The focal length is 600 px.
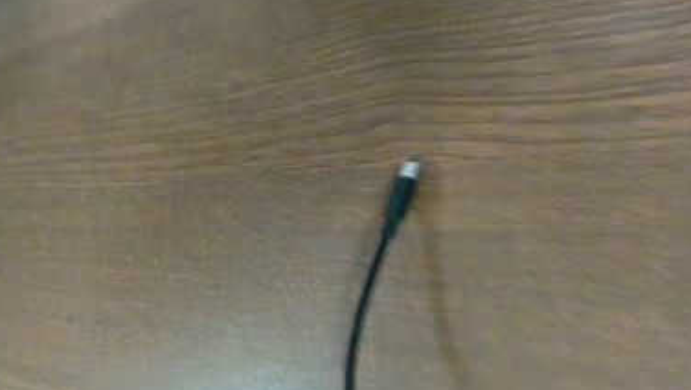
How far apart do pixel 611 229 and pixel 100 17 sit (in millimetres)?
325

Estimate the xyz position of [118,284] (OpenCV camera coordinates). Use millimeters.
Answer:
(-142, 56, 362)

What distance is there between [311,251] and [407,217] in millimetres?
52

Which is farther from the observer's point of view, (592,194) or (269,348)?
(269,348)

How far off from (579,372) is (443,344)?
0.169 ft

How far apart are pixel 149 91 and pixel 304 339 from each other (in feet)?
0.572

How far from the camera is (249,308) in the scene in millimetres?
298

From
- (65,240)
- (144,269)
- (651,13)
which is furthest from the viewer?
(65,240)

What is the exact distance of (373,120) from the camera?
0.260 m

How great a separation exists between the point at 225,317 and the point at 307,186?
8.7cm

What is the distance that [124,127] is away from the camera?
1.183 ft

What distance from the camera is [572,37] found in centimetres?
21.5

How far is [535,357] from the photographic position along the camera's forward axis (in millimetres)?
218

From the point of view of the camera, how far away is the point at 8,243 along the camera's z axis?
443 mm

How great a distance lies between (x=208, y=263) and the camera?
31.6 cm

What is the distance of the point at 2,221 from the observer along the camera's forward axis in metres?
0.447

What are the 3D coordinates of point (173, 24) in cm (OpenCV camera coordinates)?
(-9.7, -9.5, 33.6)

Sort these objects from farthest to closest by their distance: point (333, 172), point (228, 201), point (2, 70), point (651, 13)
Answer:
1. point (2, 70)
2. point (228, 201)
3. point (333, 172)
4. point (651, 13)

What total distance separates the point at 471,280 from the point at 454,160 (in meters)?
0.047

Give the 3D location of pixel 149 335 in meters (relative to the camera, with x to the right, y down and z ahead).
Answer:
(-0.116, 0.083, 0.344)

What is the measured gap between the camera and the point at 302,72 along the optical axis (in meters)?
0.283

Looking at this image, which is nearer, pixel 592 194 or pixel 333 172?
pixel 592 194
